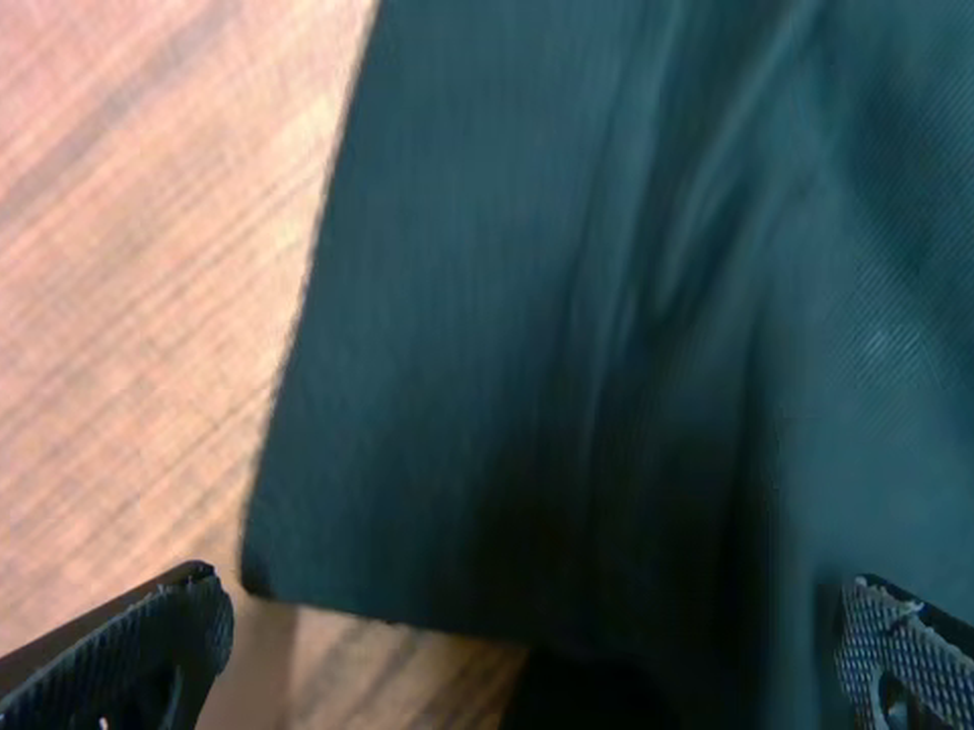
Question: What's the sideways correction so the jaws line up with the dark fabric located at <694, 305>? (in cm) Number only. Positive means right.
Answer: +2.9

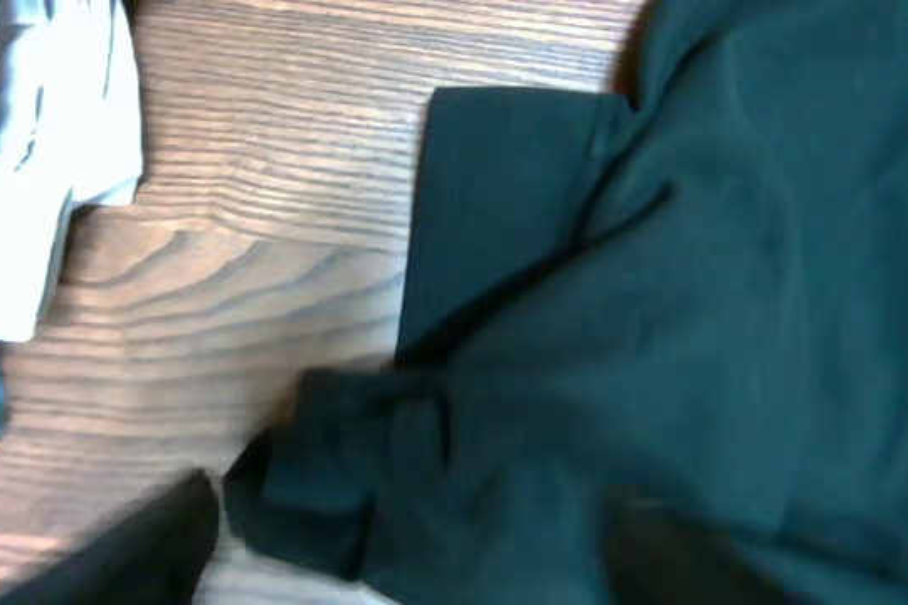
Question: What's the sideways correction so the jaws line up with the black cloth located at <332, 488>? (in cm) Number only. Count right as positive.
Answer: -2.8

